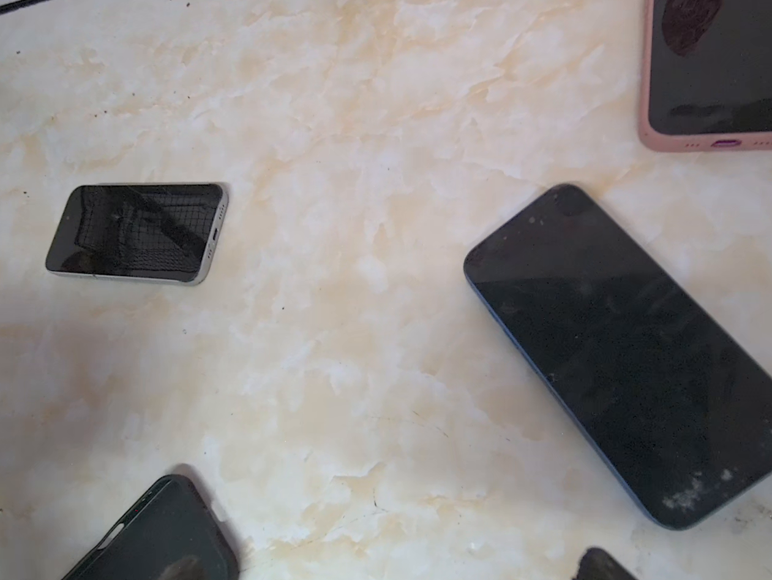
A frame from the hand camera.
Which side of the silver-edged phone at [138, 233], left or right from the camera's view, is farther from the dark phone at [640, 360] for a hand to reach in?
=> Left
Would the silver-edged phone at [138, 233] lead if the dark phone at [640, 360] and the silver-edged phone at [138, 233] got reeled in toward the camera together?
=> No
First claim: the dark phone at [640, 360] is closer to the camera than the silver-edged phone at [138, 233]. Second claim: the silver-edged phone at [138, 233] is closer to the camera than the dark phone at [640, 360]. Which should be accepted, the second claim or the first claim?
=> The first claim
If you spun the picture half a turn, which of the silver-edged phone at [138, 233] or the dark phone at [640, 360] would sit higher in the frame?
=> The dark phone
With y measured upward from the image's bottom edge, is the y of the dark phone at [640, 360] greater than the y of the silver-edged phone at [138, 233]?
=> No
